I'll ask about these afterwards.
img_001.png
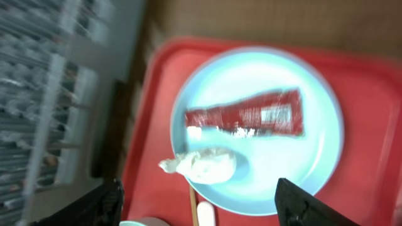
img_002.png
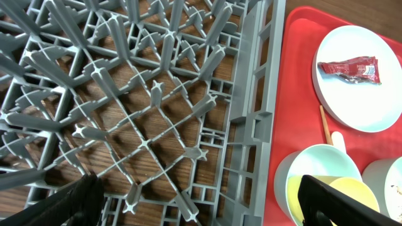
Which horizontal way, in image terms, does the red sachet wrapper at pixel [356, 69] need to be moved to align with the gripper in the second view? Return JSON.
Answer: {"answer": "left"}
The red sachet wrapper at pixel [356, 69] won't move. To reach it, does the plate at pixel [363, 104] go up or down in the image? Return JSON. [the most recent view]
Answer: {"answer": "up"}
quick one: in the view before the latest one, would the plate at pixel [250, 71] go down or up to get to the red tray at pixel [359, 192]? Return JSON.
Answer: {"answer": "down"}
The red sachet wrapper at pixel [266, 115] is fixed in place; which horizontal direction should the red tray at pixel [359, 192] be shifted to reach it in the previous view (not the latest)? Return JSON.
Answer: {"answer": "left"}
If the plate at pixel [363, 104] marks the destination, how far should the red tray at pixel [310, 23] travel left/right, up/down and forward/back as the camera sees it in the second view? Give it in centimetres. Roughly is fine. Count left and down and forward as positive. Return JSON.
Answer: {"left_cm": -9, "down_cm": 14, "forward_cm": -1}
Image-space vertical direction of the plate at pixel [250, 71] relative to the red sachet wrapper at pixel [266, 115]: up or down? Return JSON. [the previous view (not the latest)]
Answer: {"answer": "up"}
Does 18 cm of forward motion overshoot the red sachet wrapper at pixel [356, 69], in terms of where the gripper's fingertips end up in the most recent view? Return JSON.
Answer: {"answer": false}
